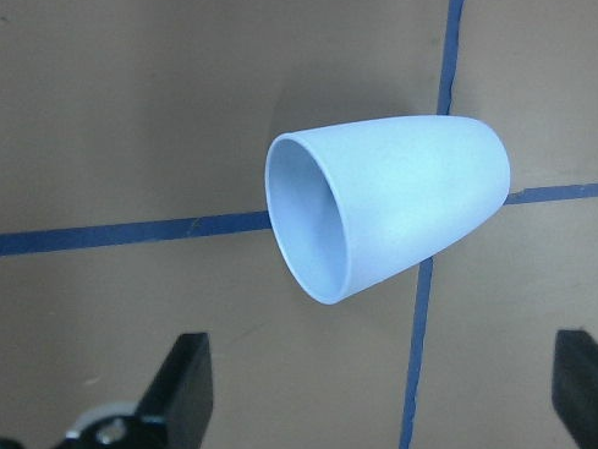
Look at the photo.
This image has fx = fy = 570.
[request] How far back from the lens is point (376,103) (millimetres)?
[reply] About 300 millimetres
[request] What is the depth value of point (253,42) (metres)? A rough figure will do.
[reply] About 0.27 metres
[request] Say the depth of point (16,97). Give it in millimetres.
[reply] About 239 millimetres
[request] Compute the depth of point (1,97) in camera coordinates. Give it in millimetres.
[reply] About 237 millimetres
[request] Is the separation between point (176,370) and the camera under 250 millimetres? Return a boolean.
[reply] True
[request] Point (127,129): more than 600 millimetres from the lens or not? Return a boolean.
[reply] False
